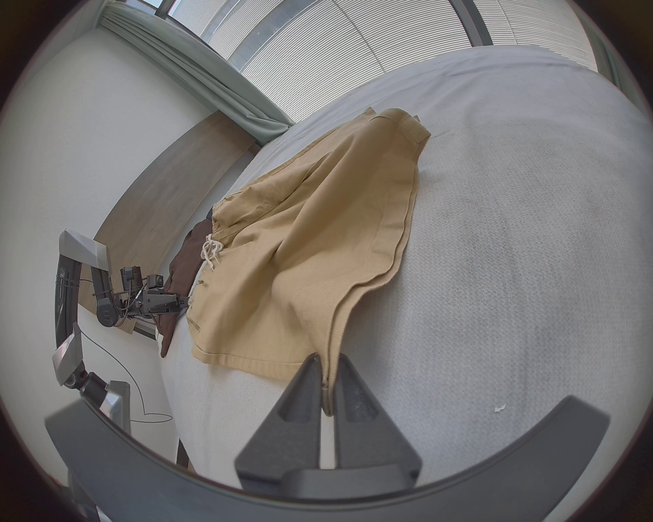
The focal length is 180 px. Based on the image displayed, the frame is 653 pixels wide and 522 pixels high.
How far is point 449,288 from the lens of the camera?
79 mm

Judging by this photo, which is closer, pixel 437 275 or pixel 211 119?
pixel 437 275

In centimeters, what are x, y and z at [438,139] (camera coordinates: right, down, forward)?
(11.4, -12.2, 13.5)

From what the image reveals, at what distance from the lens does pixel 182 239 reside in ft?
2.583

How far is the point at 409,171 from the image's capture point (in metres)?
0.121

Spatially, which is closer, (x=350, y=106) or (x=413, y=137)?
(x=413, y=137)

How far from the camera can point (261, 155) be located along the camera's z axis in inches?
36.11

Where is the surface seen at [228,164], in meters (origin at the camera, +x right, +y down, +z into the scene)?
(-0.656, -0.656, 1.001)

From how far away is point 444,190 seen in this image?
107mm

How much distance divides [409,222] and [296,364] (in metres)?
0.122

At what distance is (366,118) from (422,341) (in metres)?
0.366

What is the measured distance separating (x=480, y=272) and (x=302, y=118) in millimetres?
1422

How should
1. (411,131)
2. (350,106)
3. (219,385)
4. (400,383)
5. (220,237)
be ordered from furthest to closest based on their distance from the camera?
(350,106) > (220,237) > (219,385) > (411,131) > (400,383)

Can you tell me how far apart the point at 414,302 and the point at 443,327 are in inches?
0.80

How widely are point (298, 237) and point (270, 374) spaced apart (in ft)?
0.364

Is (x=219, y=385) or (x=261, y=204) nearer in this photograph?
(x=219, y=385)

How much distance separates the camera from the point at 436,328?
2.91 inches

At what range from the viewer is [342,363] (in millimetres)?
76

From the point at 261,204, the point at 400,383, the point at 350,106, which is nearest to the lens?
the point at 400,383

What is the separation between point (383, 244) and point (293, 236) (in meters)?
0.074

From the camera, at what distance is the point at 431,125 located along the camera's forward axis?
0.154 metres

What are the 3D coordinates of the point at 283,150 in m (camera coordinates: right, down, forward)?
(-0.156, -0.412, 0.574)

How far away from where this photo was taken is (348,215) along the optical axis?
133 mm
